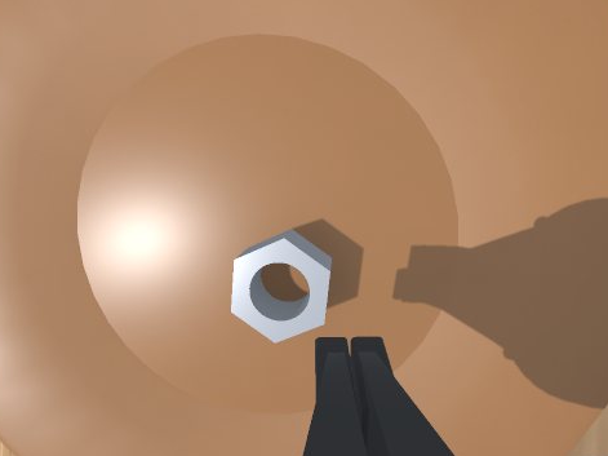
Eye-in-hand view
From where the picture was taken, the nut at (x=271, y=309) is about 12.9 cm away.
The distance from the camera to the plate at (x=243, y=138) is 12.9 cm.
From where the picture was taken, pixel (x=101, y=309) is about 14.8 cm away.
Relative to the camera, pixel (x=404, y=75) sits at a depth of 11.8 cm.
